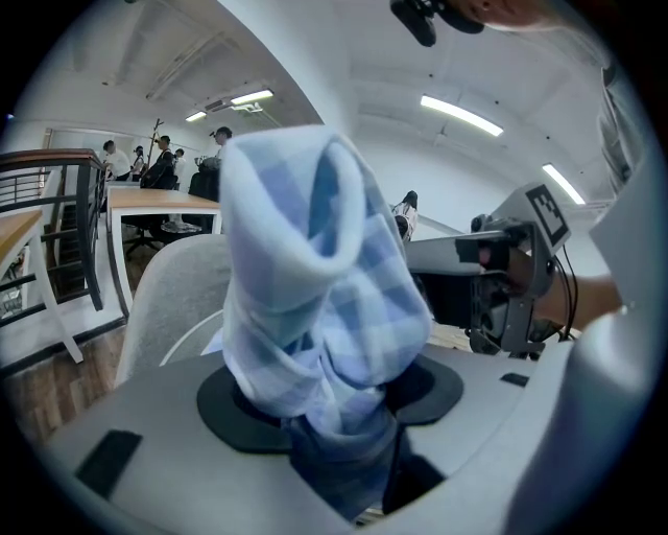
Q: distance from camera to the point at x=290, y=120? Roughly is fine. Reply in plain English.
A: The camera depth at the point at x=290, y=120 is 9 ft.
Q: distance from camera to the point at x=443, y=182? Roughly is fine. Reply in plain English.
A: The camera depth at the point at x=443, y=182 is 8 ft.
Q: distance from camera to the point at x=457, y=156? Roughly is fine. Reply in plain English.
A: The camera depth at the point at x=457, y=156 is 8 ft.
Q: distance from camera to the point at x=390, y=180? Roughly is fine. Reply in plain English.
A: The camera depth at the point at x=390, y=180 is 9 ft.
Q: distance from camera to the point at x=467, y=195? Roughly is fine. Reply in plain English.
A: The camera depth at the point at x=467, y=195 is 8 ft.
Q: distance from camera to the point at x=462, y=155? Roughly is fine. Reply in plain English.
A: The camera depth at the point at x=462, y=155 is 7 ft.
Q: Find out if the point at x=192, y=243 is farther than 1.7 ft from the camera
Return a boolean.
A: false
